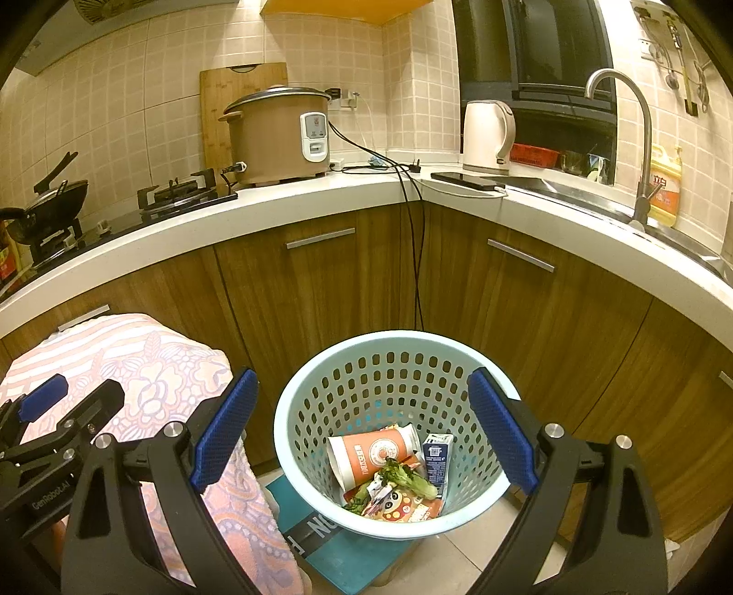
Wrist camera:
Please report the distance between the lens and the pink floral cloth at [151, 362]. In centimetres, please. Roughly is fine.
26
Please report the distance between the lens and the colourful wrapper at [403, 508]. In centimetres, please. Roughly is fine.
31
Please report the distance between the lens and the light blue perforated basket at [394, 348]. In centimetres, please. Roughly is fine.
38
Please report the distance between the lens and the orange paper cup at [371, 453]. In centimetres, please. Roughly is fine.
35
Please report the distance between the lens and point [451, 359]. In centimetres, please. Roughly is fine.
36
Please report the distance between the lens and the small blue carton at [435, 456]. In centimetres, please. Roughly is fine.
34
